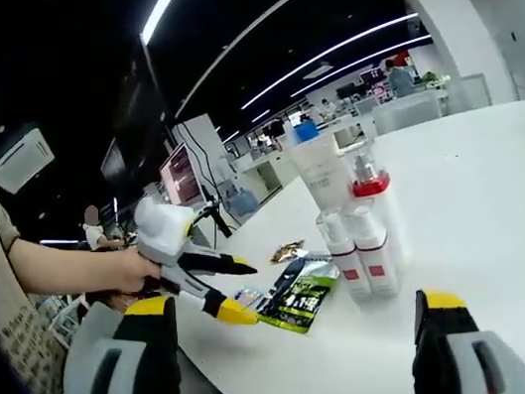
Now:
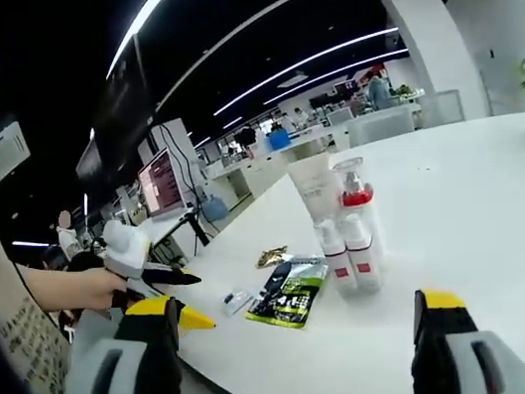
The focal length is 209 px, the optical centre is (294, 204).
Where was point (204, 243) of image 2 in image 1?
[227, 236]
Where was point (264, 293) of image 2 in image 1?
[273, 291]
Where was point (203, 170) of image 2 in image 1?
[232, 163]
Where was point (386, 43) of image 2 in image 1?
[409, 29]
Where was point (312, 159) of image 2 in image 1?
[317, 144]
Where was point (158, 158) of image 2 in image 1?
[176, 153]
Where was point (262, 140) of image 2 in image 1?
[290, 132]
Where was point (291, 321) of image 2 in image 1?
[296, 324]
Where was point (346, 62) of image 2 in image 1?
[371, 50]
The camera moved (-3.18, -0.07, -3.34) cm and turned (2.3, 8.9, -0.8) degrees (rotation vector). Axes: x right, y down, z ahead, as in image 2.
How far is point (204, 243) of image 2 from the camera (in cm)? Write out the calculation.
Same point in image 1: (227, 236)
Lens distortion: too large to triangulate
Depth ~ 85.6 cm
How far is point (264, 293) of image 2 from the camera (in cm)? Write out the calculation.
Same point in image 1: (273, 291)
Lens distortion: too large to triangulate
Depth ~ 33.8 cm
